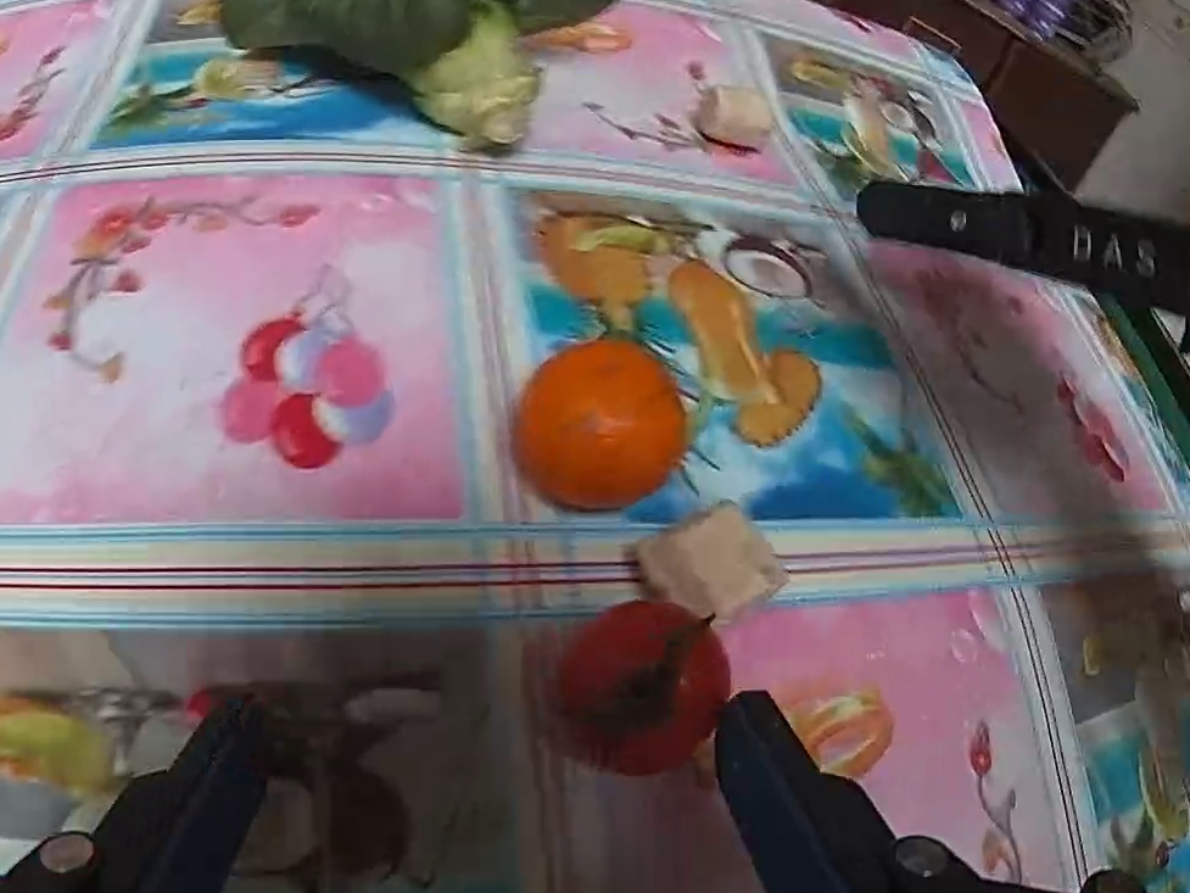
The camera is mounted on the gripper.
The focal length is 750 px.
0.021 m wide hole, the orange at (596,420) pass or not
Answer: no
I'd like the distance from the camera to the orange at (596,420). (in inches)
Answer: The depth is 6 in.
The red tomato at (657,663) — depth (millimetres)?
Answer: It's about 123 mm away.
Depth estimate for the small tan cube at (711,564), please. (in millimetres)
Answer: It's 137 mm away.
